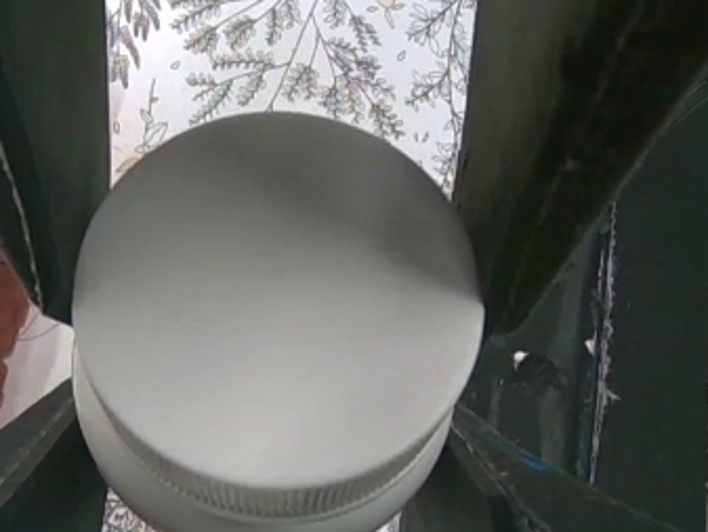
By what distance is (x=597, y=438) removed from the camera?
1.098 feet

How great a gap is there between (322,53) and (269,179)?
26.5 cm

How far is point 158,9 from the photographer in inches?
12.45

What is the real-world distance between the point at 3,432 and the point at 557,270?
7.4 cm

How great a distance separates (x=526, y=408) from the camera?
33.0 centimetres

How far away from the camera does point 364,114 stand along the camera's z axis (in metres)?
0.338

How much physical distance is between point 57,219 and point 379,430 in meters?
0.036

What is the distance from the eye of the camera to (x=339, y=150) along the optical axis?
9.0 cm

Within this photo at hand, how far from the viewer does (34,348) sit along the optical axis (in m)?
0.260

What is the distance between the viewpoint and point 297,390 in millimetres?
77

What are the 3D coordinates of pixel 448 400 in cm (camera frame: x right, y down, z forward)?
(0.9, 1.3, 7.9)

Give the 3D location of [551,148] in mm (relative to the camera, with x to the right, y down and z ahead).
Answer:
(14, -9, 63)

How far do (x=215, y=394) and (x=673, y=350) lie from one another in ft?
1.061

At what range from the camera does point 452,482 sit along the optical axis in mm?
106

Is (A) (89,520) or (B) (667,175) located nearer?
(A) (89,520)

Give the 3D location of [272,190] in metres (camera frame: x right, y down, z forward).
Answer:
(-0.009, -0.008, 0.086)

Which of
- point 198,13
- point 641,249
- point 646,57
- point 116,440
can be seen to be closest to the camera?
point 646,57

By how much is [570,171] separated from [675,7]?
0.61 inches

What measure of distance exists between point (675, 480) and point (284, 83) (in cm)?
22.4

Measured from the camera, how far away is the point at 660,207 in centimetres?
38.5

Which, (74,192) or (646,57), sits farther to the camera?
(74,192)

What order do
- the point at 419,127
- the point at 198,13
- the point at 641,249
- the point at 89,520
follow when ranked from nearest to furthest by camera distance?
the point at 89,520, the point at 198,13, the point at 419,127, the point at 641,249

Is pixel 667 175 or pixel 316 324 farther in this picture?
pixel 667 175
